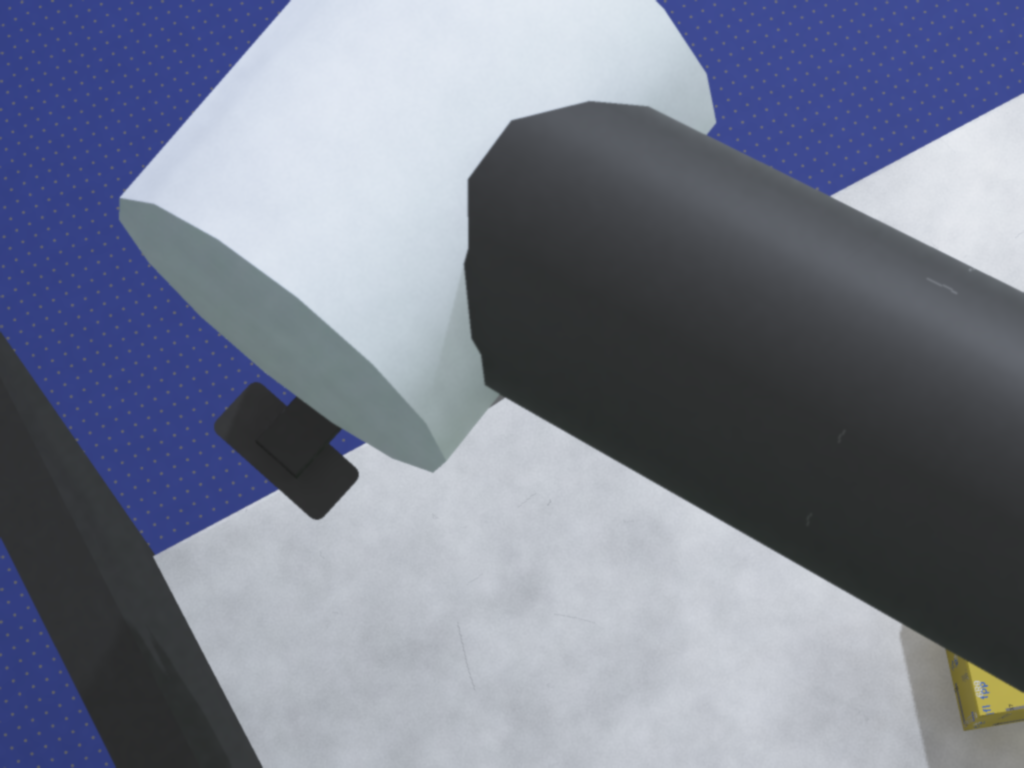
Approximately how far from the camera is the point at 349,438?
1.726 m

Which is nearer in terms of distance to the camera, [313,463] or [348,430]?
[348,430]

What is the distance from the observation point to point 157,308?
175.9 cm

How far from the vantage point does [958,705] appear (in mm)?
1043

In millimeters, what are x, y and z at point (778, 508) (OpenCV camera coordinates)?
(57, 26, 492)

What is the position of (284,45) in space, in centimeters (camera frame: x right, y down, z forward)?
(-5.2, -7.8, 53.3)

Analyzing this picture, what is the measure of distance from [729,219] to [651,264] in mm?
20

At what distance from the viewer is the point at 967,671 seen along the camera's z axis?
101.3 centimetres

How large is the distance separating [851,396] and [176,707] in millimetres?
261

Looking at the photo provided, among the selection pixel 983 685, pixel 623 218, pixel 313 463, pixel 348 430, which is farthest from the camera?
pixel 983 685

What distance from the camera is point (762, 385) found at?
0.486 m

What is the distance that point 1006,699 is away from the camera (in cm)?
100.7

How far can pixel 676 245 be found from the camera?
499mm

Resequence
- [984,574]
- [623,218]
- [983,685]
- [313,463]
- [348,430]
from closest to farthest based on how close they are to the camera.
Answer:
1. [984,574]
2. [623,218]
3. [348,430]
4. [313,463]
5. [983,685]

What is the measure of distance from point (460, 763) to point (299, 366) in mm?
509

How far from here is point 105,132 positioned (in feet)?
5.917

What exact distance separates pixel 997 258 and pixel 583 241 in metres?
0.644

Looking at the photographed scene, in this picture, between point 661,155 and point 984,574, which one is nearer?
point 984,574

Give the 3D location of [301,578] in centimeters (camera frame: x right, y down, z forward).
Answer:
(-9.7, 9.0, 106.6)

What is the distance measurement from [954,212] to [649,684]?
0.275m

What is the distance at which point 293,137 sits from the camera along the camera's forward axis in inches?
20.25

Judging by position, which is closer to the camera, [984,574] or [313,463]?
[984,574]

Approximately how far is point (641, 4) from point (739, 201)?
5.8 centimetres
